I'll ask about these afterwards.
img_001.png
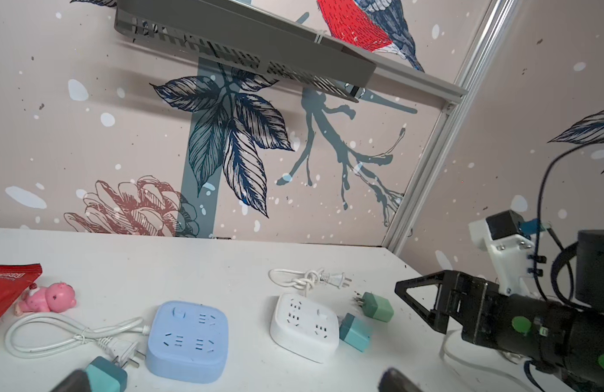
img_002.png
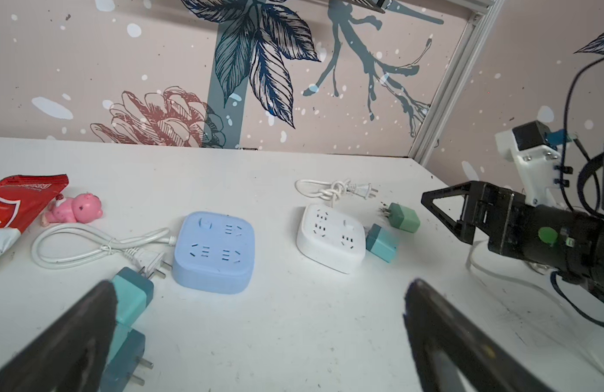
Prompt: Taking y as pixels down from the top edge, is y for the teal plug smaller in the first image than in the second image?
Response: No

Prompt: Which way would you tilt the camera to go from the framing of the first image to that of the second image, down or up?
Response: Down

